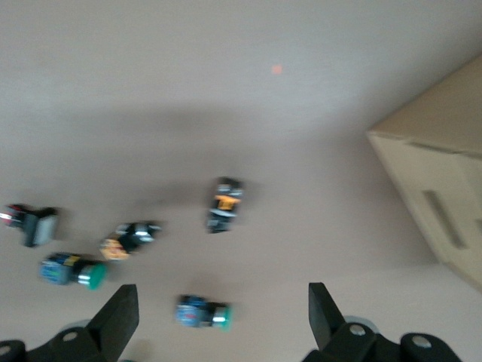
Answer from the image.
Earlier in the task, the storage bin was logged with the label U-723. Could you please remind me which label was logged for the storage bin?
U-723

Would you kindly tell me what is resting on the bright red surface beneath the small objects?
The surface is actually pale grey or off-white, not red, and several small dark objects with coloured parts are resting on it.

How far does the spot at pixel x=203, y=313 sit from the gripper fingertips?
Roughly 29.7 centimeters

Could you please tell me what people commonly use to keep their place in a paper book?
A bookmark

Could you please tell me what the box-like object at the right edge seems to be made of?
Possibly cardboard or wood

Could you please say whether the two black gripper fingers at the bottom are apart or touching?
The two gripper fingers are apart, with a wide gap between them.

